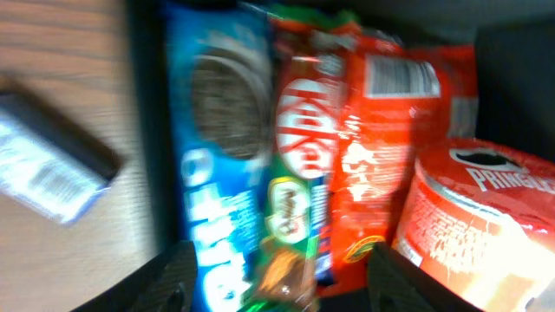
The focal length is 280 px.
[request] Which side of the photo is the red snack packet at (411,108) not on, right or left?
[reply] Left.
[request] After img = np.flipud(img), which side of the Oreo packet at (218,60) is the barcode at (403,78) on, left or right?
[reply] Right.
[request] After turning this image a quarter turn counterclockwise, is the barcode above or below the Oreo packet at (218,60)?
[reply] Above.
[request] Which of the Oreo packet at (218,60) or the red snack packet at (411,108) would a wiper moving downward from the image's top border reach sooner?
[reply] The Oreo packet.
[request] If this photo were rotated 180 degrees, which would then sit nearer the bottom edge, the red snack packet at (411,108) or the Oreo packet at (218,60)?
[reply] The Oreo packet.
